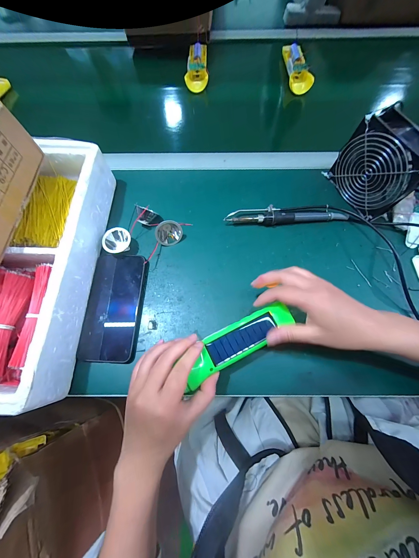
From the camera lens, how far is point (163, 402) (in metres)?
0.210

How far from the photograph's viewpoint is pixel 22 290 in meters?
0.298

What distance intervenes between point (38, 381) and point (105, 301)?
0.126m

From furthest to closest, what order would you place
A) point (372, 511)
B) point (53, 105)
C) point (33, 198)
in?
point (53, 105), point (33, 198), point (372, 511)

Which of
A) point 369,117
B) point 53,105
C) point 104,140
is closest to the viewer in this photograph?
point 369,117

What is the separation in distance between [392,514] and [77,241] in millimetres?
434

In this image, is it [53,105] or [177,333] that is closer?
[177,333]

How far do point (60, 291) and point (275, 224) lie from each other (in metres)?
0.340

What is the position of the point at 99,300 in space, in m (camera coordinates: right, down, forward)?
(-0.170, 0.033, 0.335)

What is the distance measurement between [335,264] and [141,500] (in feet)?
1.311

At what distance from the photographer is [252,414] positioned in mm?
349

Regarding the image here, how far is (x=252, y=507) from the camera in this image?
0.227m

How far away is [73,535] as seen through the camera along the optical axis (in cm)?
35.9

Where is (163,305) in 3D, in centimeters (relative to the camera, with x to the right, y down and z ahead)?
(-7.3, 4.2, 34.3)

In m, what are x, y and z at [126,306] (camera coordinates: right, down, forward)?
(-0.127, 0.042, 0.332)

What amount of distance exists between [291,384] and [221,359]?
0.129 metres

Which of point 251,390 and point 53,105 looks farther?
point 53,105

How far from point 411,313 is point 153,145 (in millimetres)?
1515

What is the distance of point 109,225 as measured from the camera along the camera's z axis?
1.265 feet

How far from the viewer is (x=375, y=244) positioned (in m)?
0.368

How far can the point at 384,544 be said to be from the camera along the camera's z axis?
163 millimetres

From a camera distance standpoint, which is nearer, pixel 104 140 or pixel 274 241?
pixel 274 241

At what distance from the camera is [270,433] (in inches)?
12.70
